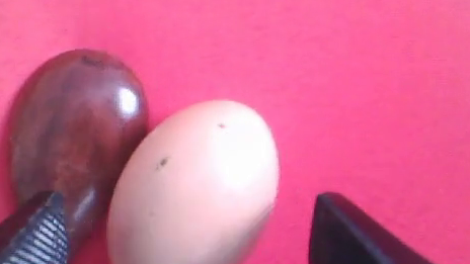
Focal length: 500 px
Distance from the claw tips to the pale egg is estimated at 0.9cm.
